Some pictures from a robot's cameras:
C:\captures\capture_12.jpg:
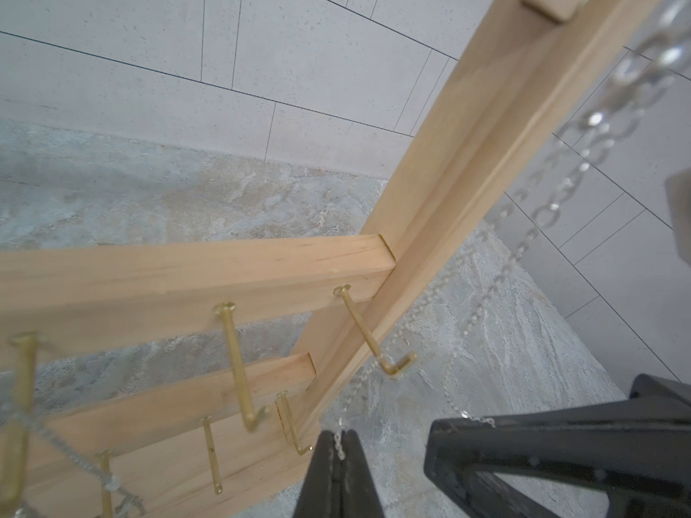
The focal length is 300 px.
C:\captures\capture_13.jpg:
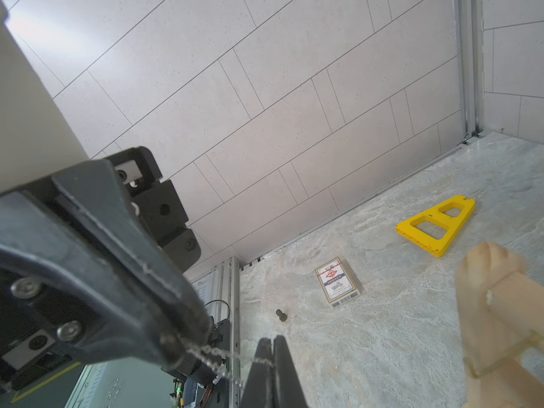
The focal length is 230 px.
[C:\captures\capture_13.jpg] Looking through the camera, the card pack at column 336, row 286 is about 0.446 meters away.
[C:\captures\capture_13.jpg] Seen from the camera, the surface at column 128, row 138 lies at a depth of 0.564 meters.
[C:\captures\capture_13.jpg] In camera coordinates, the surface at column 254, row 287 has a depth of 0.589 meters.
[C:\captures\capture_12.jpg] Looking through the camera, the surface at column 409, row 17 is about 0.413 meters away.
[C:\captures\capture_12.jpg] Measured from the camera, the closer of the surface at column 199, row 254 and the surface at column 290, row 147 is the surface at column 199, row 254.
